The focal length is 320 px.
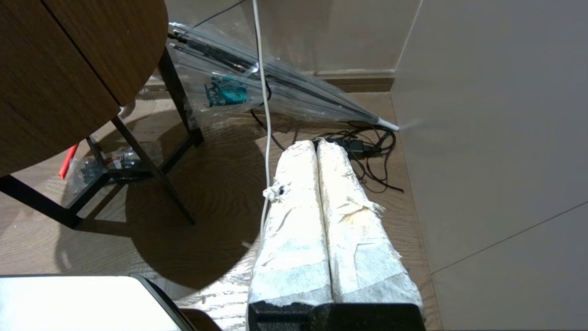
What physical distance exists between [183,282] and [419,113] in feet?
2.113

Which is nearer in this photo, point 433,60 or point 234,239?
point 433,60

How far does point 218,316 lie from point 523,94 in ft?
2.195

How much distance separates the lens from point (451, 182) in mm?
548

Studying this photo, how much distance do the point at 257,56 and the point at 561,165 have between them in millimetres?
623

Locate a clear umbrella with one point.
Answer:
(276, 84)

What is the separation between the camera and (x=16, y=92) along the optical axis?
263mm

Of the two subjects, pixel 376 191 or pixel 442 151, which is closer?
pixel 442 151

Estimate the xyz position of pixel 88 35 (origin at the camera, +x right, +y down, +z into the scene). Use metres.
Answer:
(-0.186, -0.118, 0.283)

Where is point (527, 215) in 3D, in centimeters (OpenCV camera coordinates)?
(26.4, 5.6, 36.1)

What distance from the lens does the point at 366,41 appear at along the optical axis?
769 mm

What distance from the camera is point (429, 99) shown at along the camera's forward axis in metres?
0.642

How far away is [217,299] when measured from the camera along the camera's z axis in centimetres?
69.6

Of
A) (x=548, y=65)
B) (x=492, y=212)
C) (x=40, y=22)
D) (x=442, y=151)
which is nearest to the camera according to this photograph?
(x=40, y=22)

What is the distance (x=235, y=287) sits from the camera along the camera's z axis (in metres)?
0.710

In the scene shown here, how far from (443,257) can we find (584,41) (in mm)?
412

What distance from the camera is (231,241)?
75.6 cm

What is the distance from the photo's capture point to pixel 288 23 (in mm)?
725
